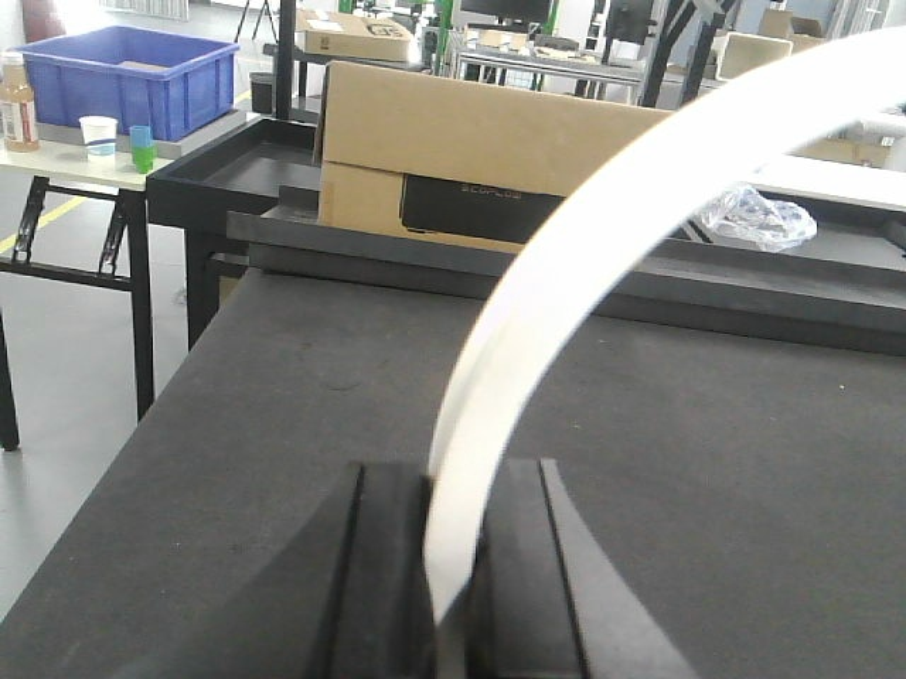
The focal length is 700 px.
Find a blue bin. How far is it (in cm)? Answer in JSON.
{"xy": [180, 88], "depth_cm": 147.0}
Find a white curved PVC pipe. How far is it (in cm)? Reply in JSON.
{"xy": [787, 102], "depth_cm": 8.0}
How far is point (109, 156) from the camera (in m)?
1.384
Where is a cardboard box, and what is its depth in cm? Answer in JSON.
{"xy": [479, 161], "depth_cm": 92.3}
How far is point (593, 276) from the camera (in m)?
0.083
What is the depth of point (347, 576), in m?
0.079
